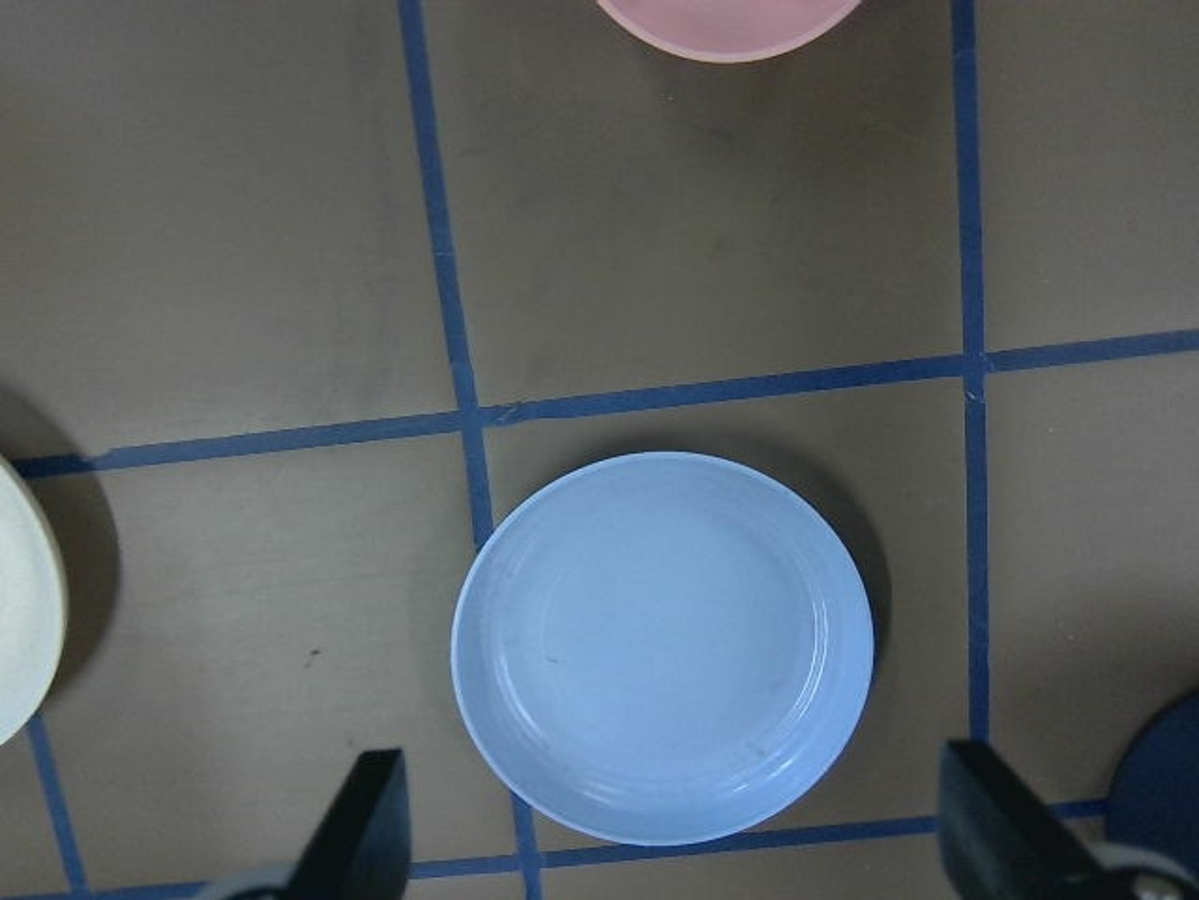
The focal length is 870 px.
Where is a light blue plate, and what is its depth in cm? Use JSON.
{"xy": [664, 651], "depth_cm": 42.9}
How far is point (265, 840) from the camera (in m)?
0.46
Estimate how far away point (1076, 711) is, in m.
0.44
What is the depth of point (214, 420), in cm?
41.1
